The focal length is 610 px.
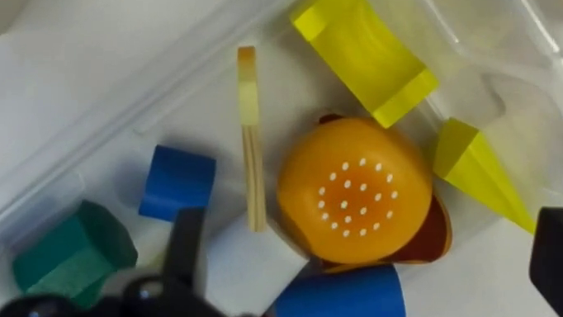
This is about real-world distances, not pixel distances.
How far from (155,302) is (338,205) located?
0.169 m

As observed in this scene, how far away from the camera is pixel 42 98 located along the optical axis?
275 millimetres

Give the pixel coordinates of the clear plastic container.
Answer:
(556, 59)

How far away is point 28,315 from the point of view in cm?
10.2

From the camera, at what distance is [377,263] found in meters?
0.298

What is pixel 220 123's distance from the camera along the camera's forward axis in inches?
11.22

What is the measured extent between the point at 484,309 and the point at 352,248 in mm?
101

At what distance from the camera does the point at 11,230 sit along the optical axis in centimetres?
28.6

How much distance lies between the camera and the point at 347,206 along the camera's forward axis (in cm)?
27.1

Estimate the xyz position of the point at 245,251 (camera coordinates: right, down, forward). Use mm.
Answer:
(-17, 42, 275)

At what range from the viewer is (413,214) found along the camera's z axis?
276 mm

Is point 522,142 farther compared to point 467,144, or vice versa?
point 522,142

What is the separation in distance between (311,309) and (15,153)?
16.0cm

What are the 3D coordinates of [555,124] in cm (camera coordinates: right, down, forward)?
(13.1, -1.6, 29.8)

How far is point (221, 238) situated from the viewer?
11.10 inches

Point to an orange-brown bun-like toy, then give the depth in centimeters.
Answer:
(357, 187), 26.9 centimeters
